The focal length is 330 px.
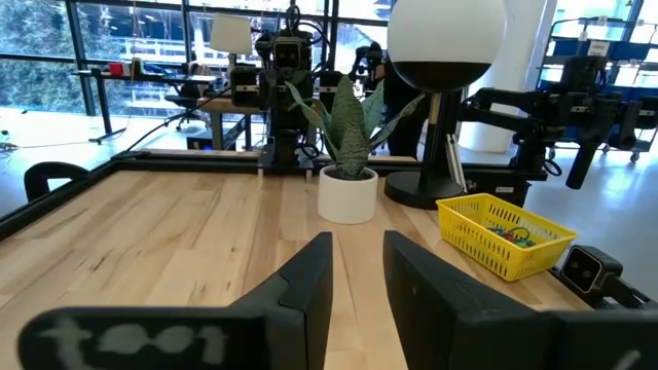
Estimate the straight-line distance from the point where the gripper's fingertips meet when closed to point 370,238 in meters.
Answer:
0.397

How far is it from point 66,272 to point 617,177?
195.91 inches

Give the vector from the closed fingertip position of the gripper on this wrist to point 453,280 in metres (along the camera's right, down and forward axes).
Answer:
(0.016, 0.001, -0.038)

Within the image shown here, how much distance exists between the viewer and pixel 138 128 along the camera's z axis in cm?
400.9

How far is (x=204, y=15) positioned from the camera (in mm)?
3745

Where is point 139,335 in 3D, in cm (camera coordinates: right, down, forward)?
(-2.1, 1.6, 3.5)

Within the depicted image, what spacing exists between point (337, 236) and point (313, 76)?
0.273 meters

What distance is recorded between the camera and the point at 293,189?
674 millimetres

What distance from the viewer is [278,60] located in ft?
1.884

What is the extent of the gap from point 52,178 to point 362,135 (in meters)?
0.556

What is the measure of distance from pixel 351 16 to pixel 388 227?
3.778m

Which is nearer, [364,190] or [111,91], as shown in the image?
[364,190]

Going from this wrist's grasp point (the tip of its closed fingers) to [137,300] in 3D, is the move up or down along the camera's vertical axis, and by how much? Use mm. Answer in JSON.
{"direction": "down", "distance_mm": 98}

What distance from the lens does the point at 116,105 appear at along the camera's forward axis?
388.5cm

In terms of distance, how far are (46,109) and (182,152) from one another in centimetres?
415.3

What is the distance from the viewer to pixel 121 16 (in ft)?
12.030

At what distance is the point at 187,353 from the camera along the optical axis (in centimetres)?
3.6

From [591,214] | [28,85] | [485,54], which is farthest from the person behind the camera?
[28,85]

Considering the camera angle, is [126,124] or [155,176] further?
[126,124]

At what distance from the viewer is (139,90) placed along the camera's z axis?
3870 millimetres

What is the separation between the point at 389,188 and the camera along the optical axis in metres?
0.665

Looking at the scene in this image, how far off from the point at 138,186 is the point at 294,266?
0.665 m

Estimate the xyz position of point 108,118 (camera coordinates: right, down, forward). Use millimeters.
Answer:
(-2601, -816, 3852)

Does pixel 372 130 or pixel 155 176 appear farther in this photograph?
pixel 155 176

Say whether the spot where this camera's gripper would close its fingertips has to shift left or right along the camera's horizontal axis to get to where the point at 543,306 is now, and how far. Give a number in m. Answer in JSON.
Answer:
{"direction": "right", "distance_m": 0.232}

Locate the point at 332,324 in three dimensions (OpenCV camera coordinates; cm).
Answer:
(0.1, 13.6, 33.4)

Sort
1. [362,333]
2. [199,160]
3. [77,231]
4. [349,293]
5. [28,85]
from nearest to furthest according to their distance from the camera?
[362,333], [349,293], [77,231], [199,160], [28,85]
